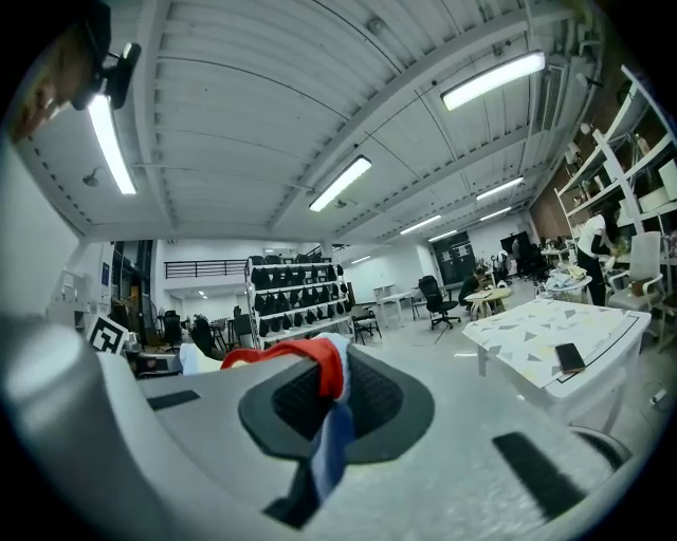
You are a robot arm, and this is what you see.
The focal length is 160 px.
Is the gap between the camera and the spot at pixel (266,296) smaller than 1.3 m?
No.
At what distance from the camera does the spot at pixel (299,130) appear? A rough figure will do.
~1.4 m.
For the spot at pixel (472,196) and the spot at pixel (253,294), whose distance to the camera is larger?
The spot at pixel (472,196).
